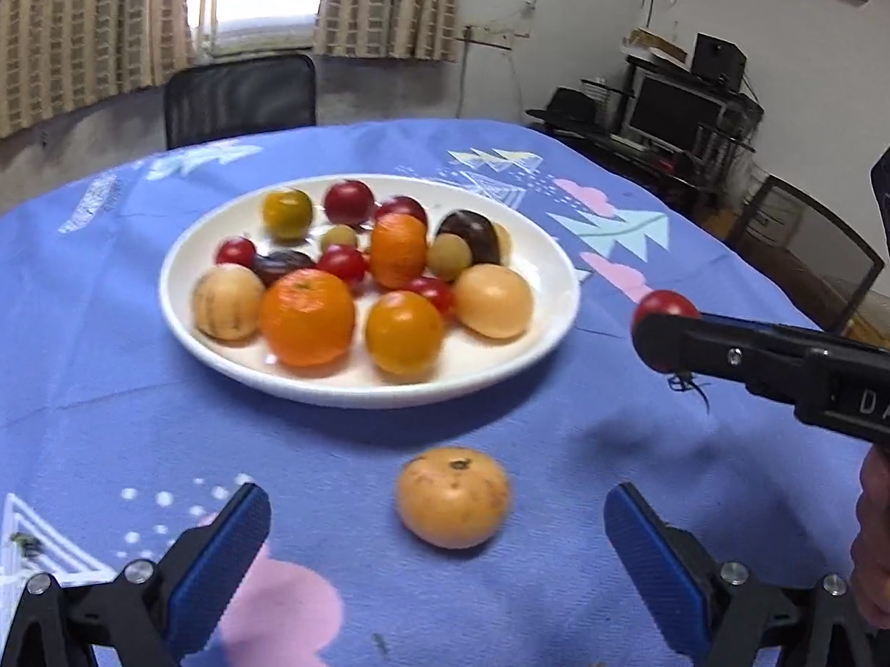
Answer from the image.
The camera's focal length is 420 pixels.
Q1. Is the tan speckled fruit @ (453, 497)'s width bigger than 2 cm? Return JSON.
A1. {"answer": true}

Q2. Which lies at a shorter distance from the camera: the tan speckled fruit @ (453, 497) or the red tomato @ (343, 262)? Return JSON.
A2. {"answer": "tan speckled fruit"}

